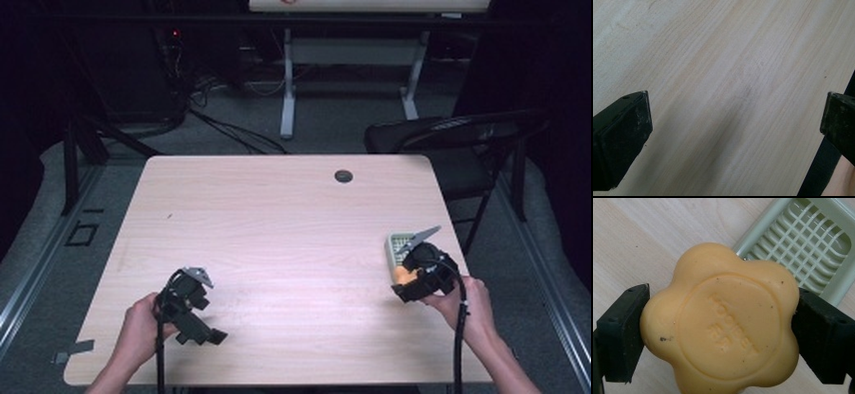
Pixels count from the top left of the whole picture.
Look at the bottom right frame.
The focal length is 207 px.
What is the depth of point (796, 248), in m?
0.180
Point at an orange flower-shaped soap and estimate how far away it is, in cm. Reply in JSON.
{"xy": [721, 320], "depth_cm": 7.3}
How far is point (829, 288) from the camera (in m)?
0.174
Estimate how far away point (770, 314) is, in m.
0.073
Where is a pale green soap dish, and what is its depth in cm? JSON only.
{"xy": [812, 236], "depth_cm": 18.1}
